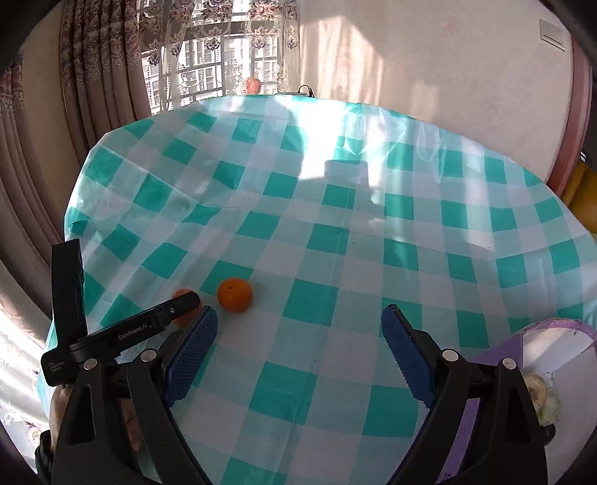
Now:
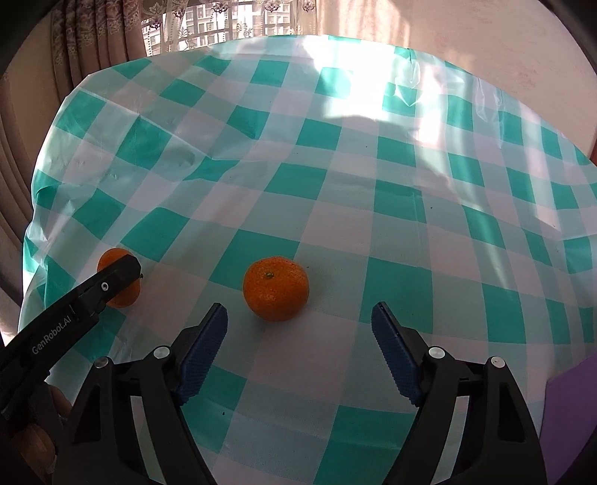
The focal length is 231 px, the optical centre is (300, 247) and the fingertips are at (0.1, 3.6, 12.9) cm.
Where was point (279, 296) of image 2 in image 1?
[235, 297]
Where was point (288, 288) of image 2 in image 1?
[239, 293]
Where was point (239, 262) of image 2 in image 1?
[216, 281]
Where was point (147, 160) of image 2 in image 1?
[156, 206]
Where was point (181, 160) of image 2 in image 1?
[180, 206]
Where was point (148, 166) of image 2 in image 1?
[156, 210]
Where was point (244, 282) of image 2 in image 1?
[218, 291]
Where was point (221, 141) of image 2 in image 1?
[209, 191]
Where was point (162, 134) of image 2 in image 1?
[166, 187]
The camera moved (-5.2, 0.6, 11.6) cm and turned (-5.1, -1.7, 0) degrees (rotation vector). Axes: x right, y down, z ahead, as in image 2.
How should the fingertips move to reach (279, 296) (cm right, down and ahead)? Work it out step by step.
Same point in image 1: (235, 297)
Lens distortion: too large to triangulate
Depth by eye ≈ 12.5 cm
Right of the camera = (x − centre x) × depth ÷ focal length = (279 − 300) × 12.5 ÷ 231 = -1.1 cm
Down from the camera = (y − centre y) × depth ÷ focal length = (296 − 247) × 12.5 ÷ 231 = 2.7 cm
From the fingertips = (right, down, depth) − fingertips = (-1.1, 2.7, 12.5) − (0.1, 3.6, 12.9) = (-1.2, -0.9, -0.4) cm
Between the fingers? maybe
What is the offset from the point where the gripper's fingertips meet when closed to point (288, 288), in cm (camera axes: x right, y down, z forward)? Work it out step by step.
Same point in image 1: (239, 293)
Lens distortion: too large to triangulate
Depth by eye ≈ 12.8 cm
Right of the camera = (x − centre x) × depth ÷ focal length = (288 − 300) × 12.8 ÷ 231 = -0.7 cm
Down from the camera = (y − centre y) × depth ÷ focal length = (288 − 247) × 12.8 ÷ 231 = 2.3 cm
From the fingertips = (right, down, depth) − fingertips = (-0.7, 2.3, 12.8) − (0.1, 3.6, 12.9) = (-0.8, -1.3, -0.1) cm
Between the fingers? maybe
